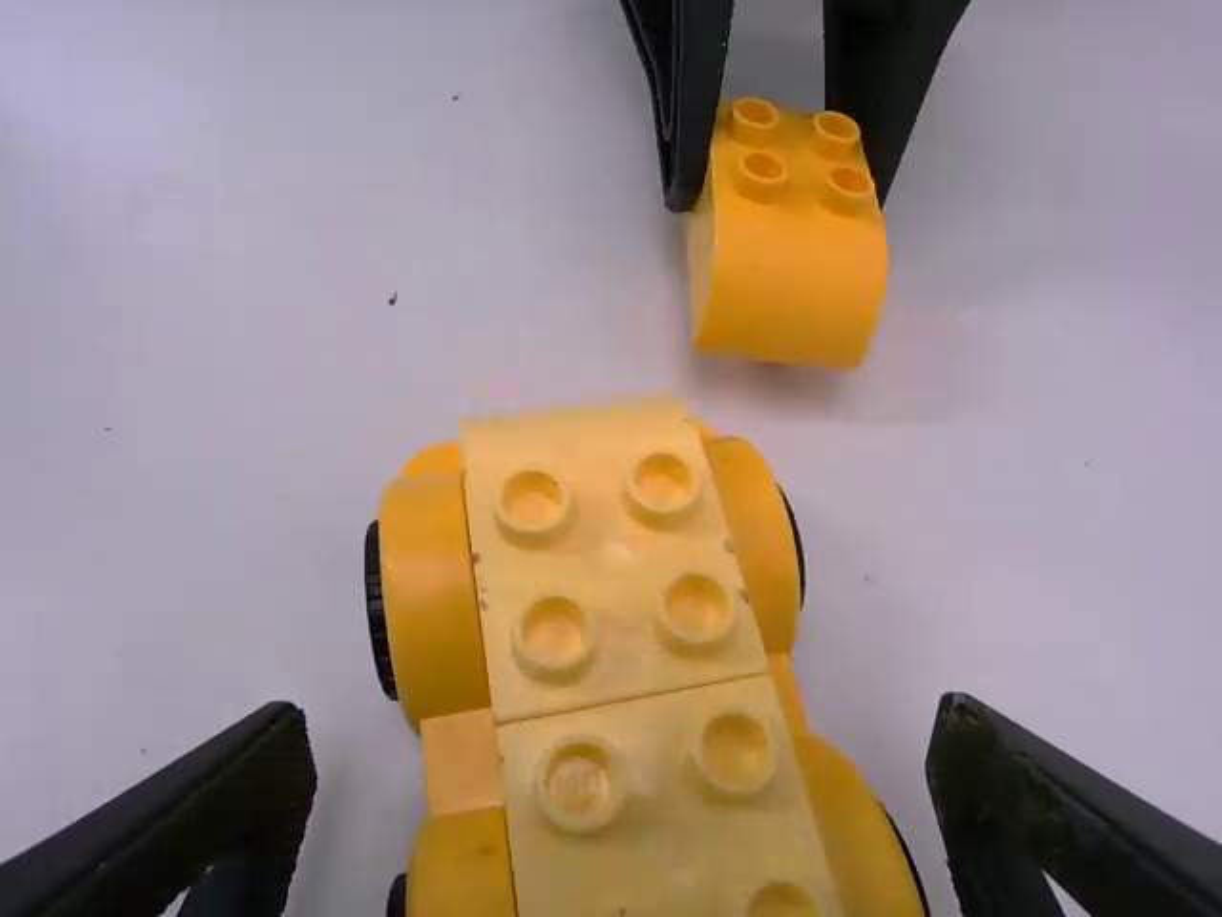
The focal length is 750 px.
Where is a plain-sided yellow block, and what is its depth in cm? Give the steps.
Location: (655, 807)
Opposite edges: (508, 832), (803, 795)
Apparent span = √((803 - 508)² + (832 - 795)²) = 297 px
Actual span ≈ 3.1 cm
Distance = focal length · actual span / apparent span = 750 · 3.1 / 297 = 7.8 cm
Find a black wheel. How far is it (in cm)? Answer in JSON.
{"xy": [375, 610], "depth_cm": 9.8}
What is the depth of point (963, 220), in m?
0.186
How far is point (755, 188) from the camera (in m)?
0.131
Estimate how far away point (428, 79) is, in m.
0.193
